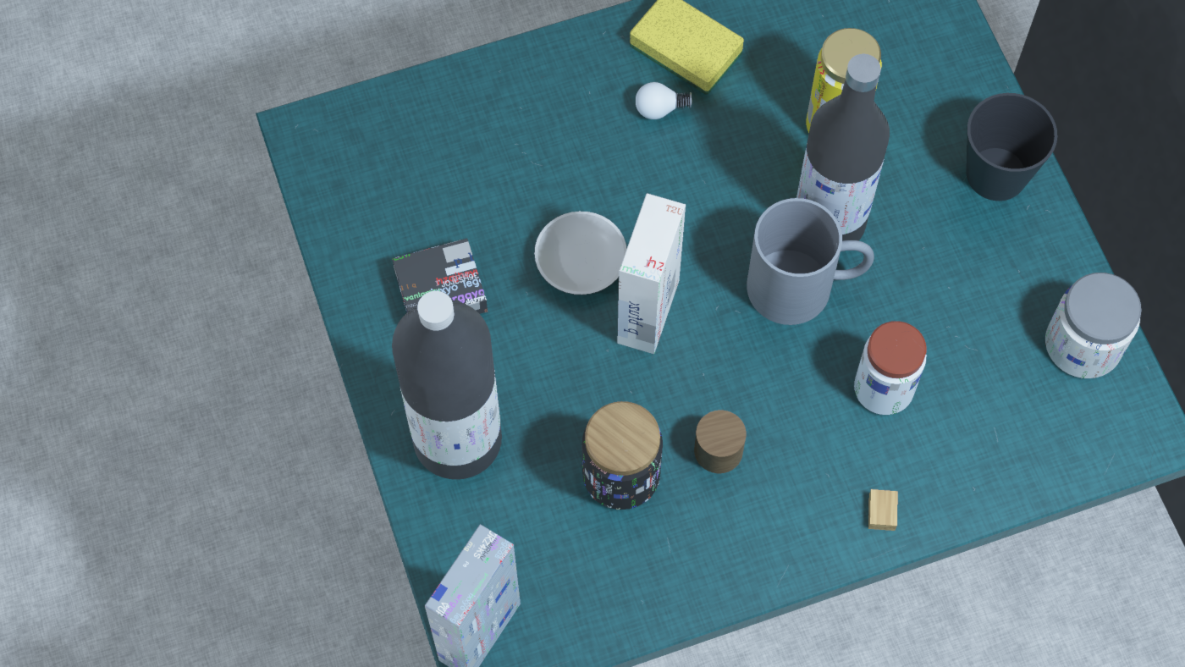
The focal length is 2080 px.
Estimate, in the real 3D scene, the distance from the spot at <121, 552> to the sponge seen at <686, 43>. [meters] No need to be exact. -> Somewhere around 1.1 m.
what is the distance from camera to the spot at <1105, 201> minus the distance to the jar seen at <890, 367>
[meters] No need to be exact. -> Something like 0.6 m.
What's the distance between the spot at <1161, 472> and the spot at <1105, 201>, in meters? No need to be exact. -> 0.7 m or so.
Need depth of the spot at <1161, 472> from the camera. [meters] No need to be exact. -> I'd estimate 2.0 m.
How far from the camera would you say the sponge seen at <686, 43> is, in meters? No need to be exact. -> I'd estimate 2.2 m.
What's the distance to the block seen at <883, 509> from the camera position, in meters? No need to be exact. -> Around 2.0 m.
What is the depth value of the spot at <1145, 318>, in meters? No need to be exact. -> Estimated at 2.6 m.
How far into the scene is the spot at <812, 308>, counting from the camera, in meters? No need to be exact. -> Maybe 2.1 m.
